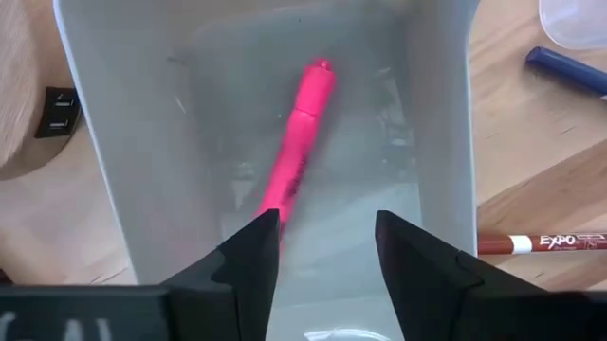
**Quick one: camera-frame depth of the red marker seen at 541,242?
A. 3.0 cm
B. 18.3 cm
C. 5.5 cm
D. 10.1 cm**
B. 18.3 cm

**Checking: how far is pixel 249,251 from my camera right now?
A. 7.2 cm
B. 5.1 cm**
A. 7.2 cm

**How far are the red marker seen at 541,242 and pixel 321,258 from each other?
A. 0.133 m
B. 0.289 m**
A. 0.133 m

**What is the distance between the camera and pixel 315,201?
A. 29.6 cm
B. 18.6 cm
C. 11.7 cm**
B. 18.6 cm

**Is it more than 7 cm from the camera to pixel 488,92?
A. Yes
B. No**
A. Yes

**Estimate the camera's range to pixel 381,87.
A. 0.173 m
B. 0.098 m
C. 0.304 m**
A. 0.173 m

